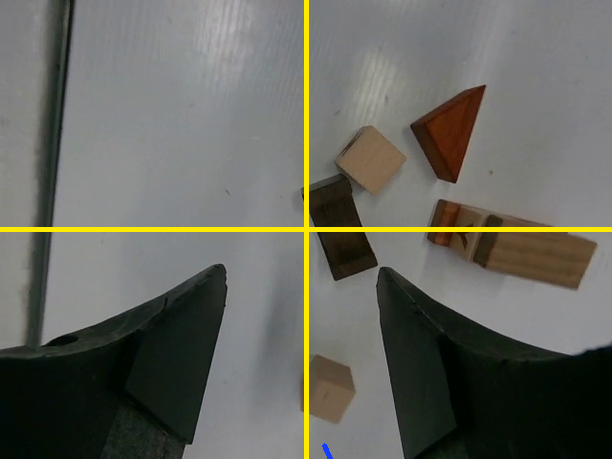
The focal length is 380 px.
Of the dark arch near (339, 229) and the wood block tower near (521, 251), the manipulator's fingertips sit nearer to the dark arch.
